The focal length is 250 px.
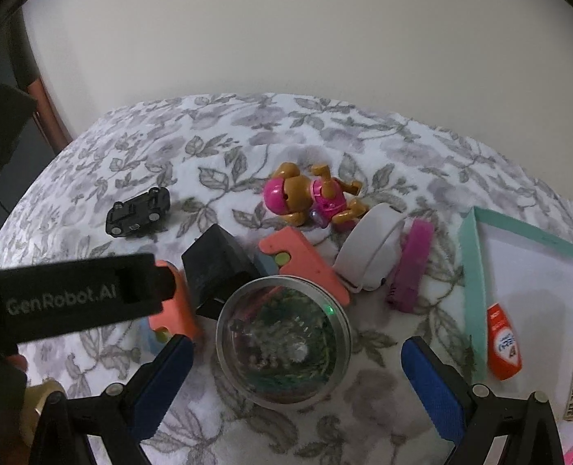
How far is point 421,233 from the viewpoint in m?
0.179

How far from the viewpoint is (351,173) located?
23.5 centimetres

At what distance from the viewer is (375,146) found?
0.870 feet

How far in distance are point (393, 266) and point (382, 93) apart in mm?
293

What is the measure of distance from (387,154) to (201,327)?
9.78 inches

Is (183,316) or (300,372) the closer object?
(300,372)

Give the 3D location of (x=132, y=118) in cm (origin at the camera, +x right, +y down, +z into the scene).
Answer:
(-34.2, -26.7, 44.7)

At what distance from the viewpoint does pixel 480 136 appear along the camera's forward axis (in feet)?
0.919

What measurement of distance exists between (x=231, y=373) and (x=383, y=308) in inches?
4.16

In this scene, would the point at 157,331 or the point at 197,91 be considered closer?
the point at 157,331

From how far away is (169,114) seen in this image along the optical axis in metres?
0.403

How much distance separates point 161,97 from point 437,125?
23.32 inches

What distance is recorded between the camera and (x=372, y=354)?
0.137 metres

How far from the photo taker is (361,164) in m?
0.235

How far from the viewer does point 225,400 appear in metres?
0.126

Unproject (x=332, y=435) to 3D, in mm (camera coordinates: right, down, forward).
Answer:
(26, 116, 108)

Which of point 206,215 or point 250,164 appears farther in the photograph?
point 250,164

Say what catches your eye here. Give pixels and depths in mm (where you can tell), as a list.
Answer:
- orange block (303, 257): 162 mm
- white case (373, 251): 137 mm
- round clear-lidded tin (283, 341)
- orange tube (503, 343): 104 mm
- adapter (219, 263): 150 mm
- teal-rimmed white tray (471, 269): 146 mm
